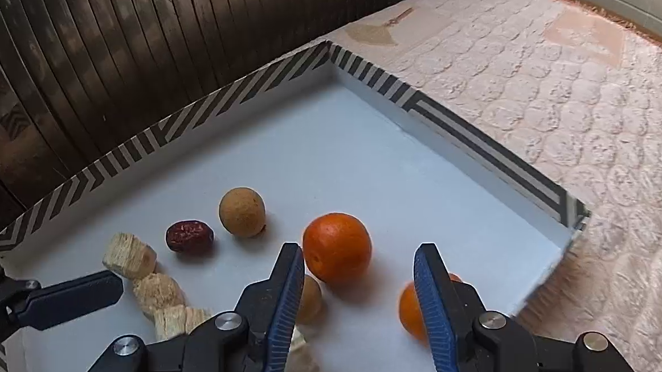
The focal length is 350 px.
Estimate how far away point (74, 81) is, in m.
0.271
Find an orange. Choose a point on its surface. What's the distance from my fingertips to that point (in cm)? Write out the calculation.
Where the fingertips would meet: pixel (355, 262), depth ≈ 12.9 cm
Orange: pixel (336, 240), depth ≈ 15.1 cm
Ahead = object depth - fingertip depth = 15.1 - 12.9 = 2.2 cm
Right of the fingertips ≈ -0.8 cm
Down from the fingertips ≈ -0.4 cm
Total distance = √(ahead² + right² + down²) = √(2.2² + (-0.8)² + (-0.4)²) = 2.4 cm
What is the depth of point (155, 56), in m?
0.335
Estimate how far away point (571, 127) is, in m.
0.237
